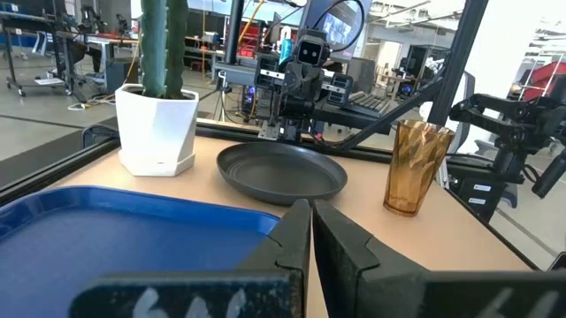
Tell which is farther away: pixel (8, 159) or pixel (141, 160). pixel (8, 159)
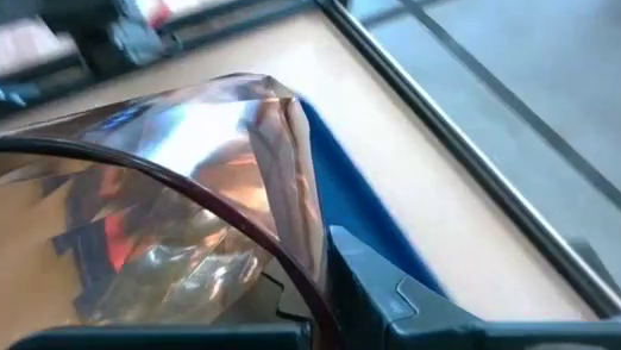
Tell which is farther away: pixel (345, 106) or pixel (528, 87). pixel (528, 87)
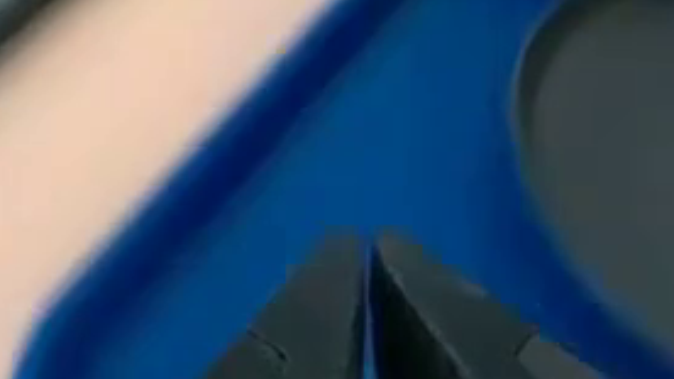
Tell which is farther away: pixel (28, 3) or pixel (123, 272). pixel (28, 3)
